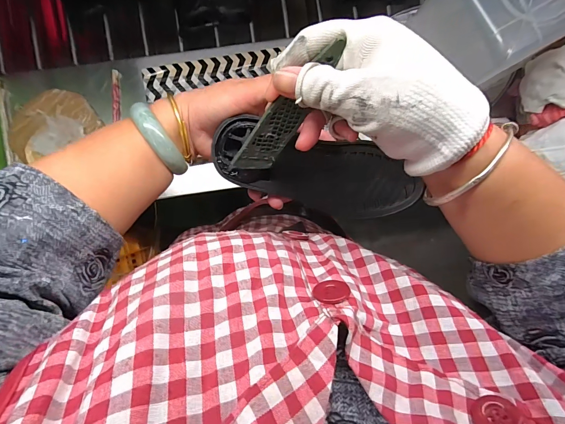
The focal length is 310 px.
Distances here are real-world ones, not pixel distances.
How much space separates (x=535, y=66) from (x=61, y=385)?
0.61 m

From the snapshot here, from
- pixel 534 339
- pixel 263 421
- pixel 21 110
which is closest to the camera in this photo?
pixel 263 421

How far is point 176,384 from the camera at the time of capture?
14.4 cm

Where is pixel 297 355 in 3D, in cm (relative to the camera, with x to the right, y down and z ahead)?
(0.8, 7.7, 16.8)

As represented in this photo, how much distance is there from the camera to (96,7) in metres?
0.54

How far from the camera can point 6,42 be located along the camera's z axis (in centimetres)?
54.4

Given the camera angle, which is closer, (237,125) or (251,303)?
(251,303)

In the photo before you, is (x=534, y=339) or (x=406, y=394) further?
(x=534, y=339)

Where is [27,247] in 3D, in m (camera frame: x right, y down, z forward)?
(-0.167, 0.023, 0.204)

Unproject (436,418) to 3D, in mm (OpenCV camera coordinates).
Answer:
(80, 108, 163)

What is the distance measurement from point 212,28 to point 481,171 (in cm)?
53.9

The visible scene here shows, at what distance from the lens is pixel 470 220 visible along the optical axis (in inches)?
8.00

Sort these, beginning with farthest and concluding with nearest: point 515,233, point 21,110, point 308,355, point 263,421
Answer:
point 21,110, point 515,233, point 308,355, point 263,421

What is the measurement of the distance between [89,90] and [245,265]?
1.599 feet

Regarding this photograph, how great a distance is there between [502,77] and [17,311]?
2.172 feet

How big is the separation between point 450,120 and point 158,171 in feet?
0.71

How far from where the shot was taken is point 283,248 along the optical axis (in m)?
0.23

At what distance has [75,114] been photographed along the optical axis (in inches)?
20.09

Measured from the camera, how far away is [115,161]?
243mm

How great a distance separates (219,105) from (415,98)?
154 mm

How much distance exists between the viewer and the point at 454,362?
189 mm

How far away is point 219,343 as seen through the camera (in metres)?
0.17
